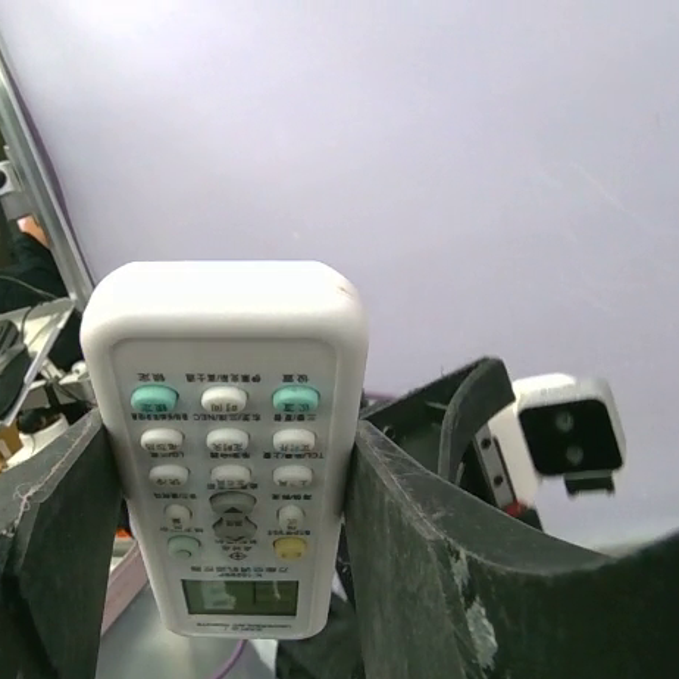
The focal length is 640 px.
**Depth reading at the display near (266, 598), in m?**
0.159

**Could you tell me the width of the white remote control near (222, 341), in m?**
0.048

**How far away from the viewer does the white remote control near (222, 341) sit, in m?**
0.112

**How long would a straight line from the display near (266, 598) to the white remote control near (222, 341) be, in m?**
0.080

